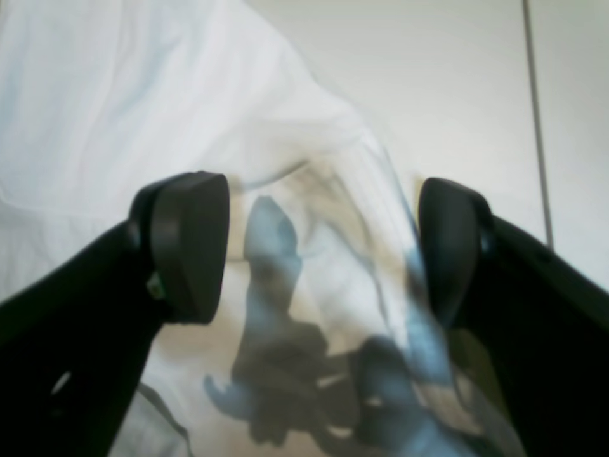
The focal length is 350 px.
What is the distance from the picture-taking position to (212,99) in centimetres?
17.4

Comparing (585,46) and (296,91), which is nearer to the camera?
(585,46)

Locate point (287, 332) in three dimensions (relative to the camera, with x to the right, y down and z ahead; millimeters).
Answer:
(-7, 45, 152)

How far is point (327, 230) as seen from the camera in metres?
0.144

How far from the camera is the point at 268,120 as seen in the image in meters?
0.158

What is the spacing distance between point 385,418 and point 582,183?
0.361 ft

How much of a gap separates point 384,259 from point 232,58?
0.120 m

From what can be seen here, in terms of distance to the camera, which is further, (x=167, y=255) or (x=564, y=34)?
(x=564, y=34)

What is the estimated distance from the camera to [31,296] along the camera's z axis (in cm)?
6.1

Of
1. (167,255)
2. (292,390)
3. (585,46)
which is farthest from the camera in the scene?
(292,390)

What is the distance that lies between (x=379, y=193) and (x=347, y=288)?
4.0 cm

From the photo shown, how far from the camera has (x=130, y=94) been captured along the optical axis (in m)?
0.196

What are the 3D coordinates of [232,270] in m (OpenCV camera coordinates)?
(-0.034, 0.020, 0.165)

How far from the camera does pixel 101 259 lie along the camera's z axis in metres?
0.071

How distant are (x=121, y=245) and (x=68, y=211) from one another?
0.177 metres

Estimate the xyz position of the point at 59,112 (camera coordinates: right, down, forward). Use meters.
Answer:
(-0.153, -0.073, 0.224)

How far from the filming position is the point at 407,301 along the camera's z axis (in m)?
0.129

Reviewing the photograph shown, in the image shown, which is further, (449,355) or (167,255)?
(449,355)

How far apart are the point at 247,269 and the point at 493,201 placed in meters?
0.106

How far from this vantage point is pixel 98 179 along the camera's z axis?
0.207 meters

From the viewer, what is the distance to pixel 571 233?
0.111 m

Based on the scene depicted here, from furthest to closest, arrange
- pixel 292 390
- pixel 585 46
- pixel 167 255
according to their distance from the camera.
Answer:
pixel 292 390 > pixel 585 46 > pixel 167 255

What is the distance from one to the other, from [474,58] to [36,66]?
26.7 cm
